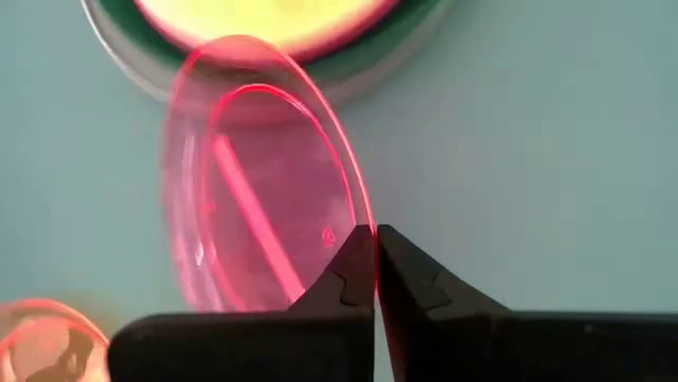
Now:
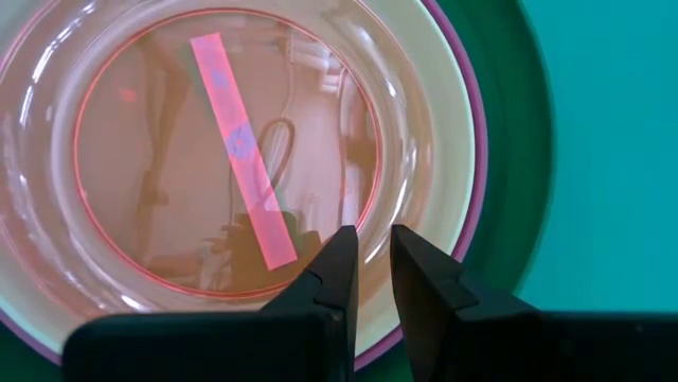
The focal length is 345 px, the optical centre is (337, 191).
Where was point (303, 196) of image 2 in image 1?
out of view
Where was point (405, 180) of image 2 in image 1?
out of view
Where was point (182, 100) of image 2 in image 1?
out of view
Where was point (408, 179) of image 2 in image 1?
out of view
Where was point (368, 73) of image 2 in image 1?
out of view
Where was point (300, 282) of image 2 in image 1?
on the gripper
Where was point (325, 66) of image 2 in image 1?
out of view
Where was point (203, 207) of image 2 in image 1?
out of view
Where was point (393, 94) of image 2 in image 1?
out of view
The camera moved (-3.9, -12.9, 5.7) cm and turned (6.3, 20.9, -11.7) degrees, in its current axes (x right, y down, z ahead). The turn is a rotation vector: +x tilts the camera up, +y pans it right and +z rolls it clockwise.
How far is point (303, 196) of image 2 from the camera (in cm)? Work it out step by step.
Match in image 1: out of view, so can't triangulate
Estimated depth: about 14.7 cm
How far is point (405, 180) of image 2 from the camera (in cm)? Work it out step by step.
Match in image 1: out of view, so can't triangulate
Estimated depth: about 15.2 cm
